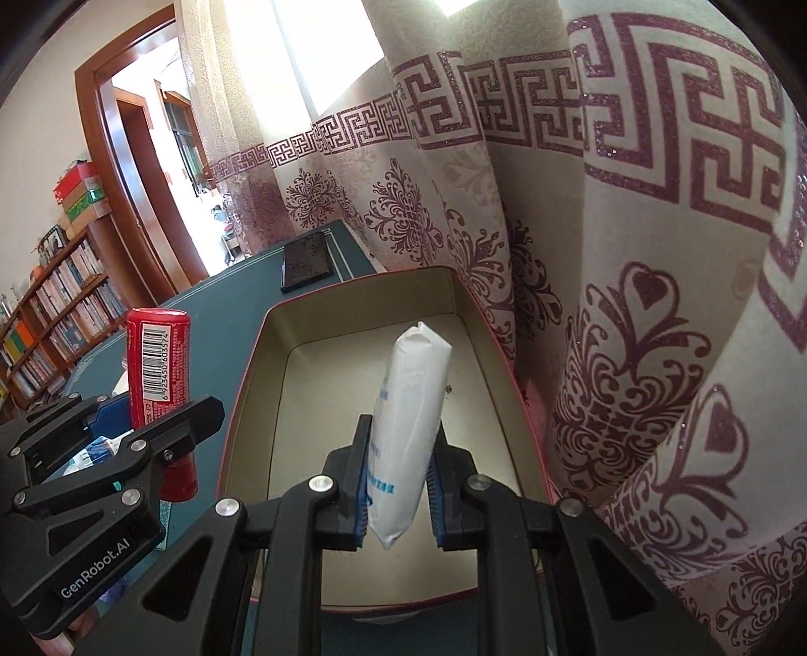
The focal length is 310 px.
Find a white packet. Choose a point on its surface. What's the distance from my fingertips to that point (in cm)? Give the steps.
Where the fingertips would meet: pixel (400, 431), depth ≈ 12.9 cm
White packet: pixel (413, 388), depth ≈ 7.6 cm
Ahead = object depth − fingertip depth = 7.6 − 12.9 = -5.3 cm
Right of the fingertips ≈ 0.3 cm
Down from the fingertips ≈ -2.6 cm
Straight-line distance = √(ahead² + right² + down²) = √((-5.3)² + 0.3² + (-2.6)²) = 5.9 cm
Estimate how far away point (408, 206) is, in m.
0.314
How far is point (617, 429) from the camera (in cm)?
10.7
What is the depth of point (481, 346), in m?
0.227
